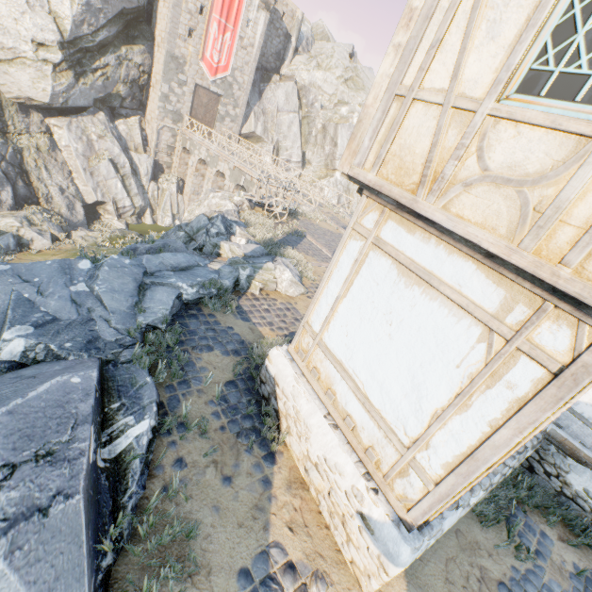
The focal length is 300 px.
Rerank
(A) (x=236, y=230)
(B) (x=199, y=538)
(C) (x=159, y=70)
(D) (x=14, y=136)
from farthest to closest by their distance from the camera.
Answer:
(C) (x=159, y=70) → (D) (x=14, y=136) → (A) (x=236, y=230) → (B) (x=199, y=538)

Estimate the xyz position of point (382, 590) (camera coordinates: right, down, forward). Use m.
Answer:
(1.07, 3.66, 3.72)

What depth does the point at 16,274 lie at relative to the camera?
548 cm

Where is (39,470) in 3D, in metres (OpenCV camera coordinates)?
(-2.09, 1.42, 2.45)

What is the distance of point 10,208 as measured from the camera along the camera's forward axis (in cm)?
1970

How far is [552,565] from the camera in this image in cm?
489

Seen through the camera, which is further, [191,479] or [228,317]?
[228,317]

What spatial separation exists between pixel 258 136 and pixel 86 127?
676 inches

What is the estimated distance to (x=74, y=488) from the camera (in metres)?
2.56

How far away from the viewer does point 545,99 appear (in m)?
2.39

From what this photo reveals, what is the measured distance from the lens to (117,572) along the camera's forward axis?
3.02 meters

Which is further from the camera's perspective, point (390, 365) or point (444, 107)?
point (390, 365)

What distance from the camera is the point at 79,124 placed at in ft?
77.0

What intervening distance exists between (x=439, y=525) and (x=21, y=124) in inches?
1217

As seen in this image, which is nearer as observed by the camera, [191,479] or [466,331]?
[466,331]

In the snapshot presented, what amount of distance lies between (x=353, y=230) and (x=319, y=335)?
65.4 inches

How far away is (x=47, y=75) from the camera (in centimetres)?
2061

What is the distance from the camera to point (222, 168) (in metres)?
25.9

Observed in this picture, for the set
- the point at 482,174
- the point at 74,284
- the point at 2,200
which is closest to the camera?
the point at 482,174

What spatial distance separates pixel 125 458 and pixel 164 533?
0.97m

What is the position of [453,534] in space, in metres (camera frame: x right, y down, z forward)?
(2.47, 3.74, 4.69)

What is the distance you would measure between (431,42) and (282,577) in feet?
19.9

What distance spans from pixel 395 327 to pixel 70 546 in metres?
3.62
